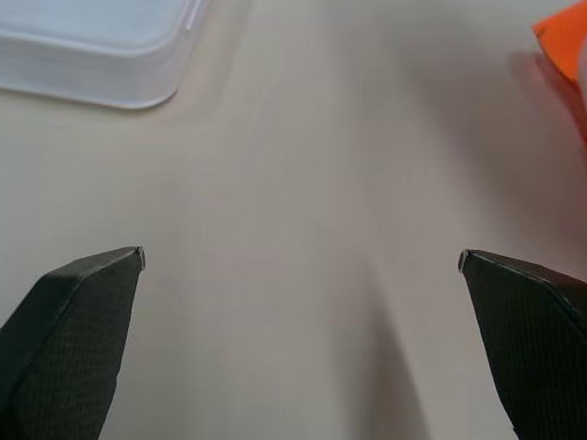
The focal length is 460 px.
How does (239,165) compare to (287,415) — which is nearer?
(287,415)

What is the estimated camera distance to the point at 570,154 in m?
0.195

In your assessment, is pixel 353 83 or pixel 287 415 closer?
pixel 287 415

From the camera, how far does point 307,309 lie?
13.4 cm

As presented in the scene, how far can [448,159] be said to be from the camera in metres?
0.180

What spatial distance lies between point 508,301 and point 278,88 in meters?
0.135

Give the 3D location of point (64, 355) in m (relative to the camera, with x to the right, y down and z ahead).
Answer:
(-0.033, 0.019, 0.063)

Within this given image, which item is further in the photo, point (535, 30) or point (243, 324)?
point (535, 30)

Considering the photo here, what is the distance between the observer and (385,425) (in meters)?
0.118

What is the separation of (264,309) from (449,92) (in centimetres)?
13.4

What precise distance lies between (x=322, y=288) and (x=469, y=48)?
0.158 m

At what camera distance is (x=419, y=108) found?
0.195 metres

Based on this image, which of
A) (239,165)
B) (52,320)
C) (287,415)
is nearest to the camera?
(52,320)

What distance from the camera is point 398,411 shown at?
12.0 centimetres

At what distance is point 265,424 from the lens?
4.53 inches

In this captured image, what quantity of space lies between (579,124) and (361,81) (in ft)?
0.327

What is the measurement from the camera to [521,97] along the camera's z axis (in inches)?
8.34

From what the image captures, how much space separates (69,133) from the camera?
0.157 meters

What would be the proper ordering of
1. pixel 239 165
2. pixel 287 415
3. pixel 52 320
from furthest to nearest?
pixel 239 165 > pixel 287 415 > pixel 52 320

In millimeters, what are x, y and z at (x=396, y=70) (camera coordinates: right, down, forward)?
(46, -67, 207)

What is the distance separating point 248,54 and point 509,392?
0.167 m

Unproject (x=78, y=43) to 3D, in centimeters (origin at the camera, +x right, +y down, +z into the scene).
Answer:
(-6.8, -5.6, 14.2)

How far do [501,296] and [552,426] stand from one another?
0.025 m
